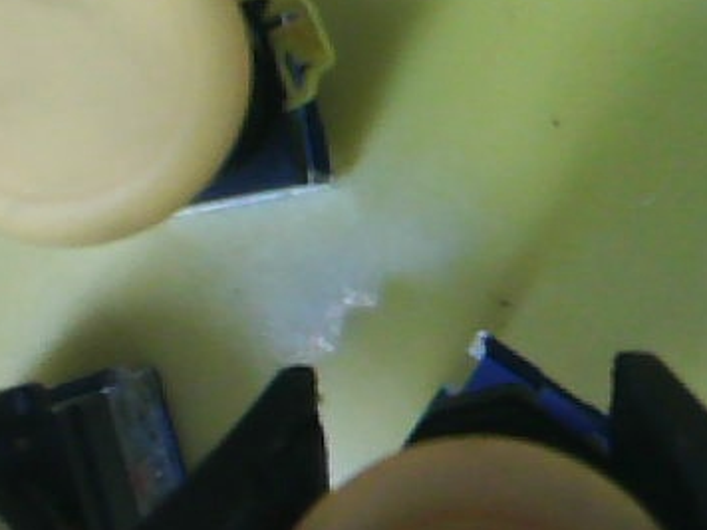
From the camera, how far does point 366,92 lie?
176mm

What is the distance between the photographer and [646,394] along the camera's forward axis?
10.1cm

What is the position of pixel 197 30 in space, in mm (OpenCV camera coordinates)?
(-17, -26, 109)

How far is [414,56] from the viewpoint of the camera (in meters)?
0.175

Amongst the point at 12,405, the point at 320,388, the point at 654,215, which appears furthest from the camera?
the point at 654,215

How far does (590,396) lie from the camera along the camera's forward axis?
0.561ft

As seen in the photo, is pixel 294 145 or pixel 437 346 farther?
pixel 437 346

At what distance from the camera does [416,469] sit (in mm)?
85

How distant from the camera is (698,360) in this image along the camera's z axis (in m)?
0.168

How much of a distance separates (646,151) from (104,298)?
10.1 cm

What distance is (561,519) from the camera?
0.081 m

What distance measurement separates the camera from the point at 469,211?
174 mm

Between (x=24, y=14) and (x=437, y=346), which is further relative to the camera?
(x=437, y=346)

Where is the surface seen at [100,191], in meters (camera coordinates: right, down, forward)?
(-0.027, -0.008, 0.110)

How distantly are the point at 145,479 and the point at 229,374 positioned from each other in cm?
2.4

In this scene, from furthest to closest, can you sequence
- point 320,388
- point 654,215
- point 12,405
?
point 654,215 > point 12,405 > point 320,388

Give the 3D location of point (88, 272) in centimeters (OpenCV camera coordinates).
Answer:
(-4.7, 0.1, 18.4)

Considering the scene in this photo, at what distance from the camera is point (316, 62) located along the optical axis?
0.152 m

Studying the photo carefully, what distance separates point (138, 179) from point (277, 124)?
0.149 ft

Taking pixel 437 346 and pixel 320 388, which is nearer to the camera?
pixel 320 388

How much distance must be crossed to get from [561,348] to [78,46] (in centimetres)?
9.9

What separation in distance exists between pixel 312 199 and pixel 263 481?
93mm

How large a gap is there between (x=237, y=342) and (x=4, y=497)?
5.5 cm
